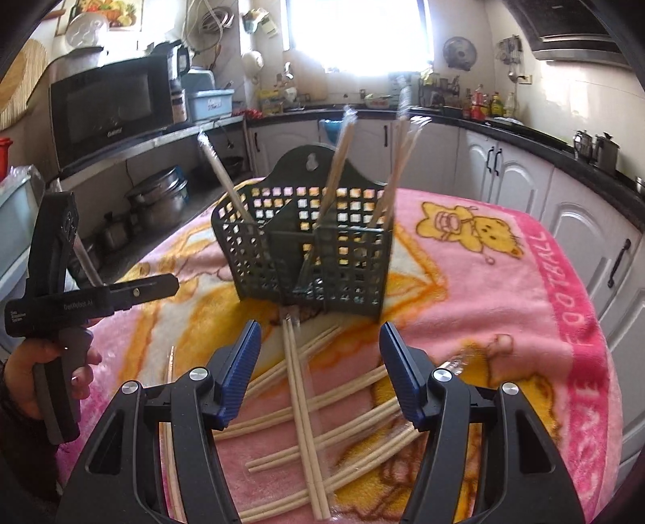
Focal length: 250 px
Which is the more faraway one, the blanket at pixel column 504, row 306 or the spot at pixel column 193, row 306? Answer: the spot at pixel column 193, row 306
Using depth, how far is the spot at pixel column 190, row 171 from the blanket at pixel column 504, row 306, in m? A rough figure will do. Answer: 1.57 metres
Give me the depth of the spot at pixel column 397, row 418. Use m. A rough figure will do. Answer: 0.16 metres
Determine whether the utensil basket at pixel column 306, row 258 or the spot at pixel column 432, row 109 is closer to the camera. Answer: the utensil basket at pixel column 306, row 258
